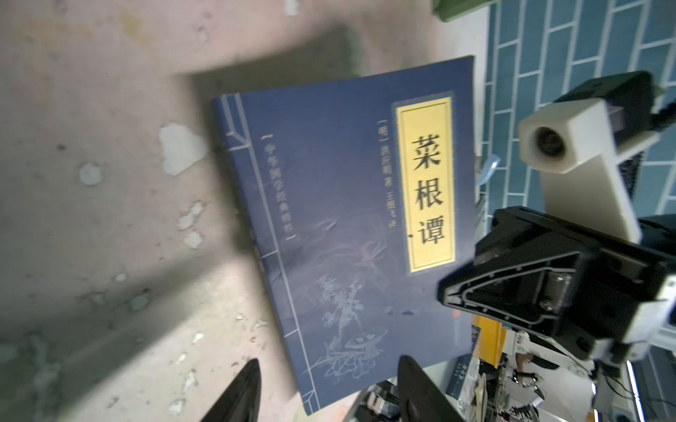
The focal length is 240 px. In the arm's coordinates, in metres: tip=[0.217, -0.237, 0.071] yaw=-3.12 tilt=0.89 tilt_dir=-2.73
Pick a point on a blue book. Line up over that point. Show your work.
Blue book: at (330, 218)
Spot straight below the gripper: (242, 315)
Error right in the picture ≈ 0.029 m
Error up in the picture ≈ 0.050 m
Picture right, in the arm's axes = (cos(yaw), sin(yaw)) = (cos(-3.12), sin(-3.12)) = (-1.000, -0.022)
Picture up, in the arm's axes = (-sin(yaw), cos(yaw)) = (0.022, -1.000)
Move = error right * picture right + error up * picture up = 0.029 * (-1.000, -0.022) + 0.050 * (0.022, -1.000) = (-0.028, -0.051) m
Goal = tip + move = (0.217, -0.237) + (-0.028, -0.051) = (0.189, -0.288) m
Distance to move = sqrt((-0.028)^2 + (-0.051)^2) = 0.058 m
Lined up to begin with (within 0.02 m)? 0.058 >= 0.02, so no
